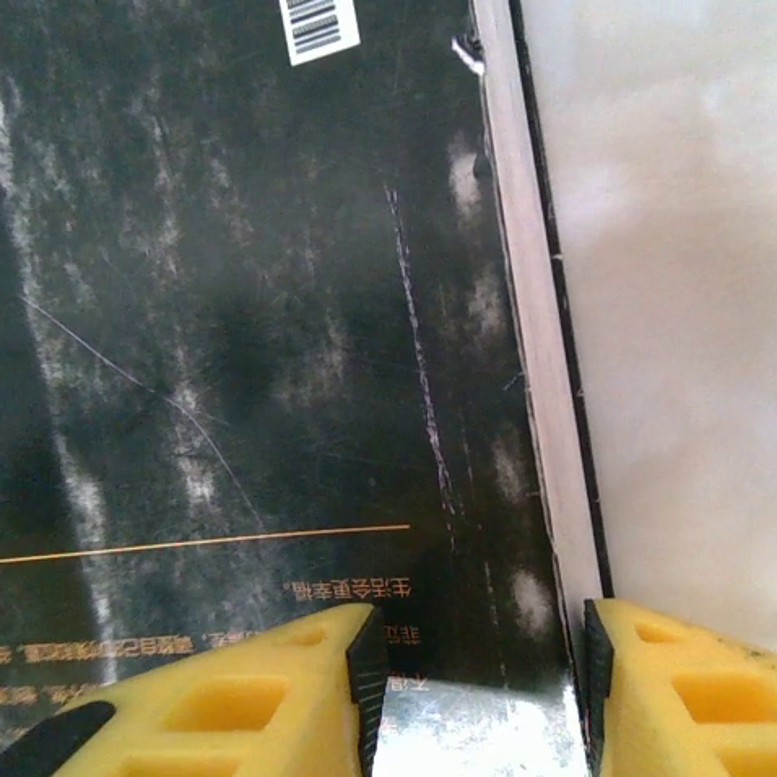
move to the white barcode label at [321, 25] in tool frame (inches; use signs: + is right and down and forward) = (-1, -3, 2)
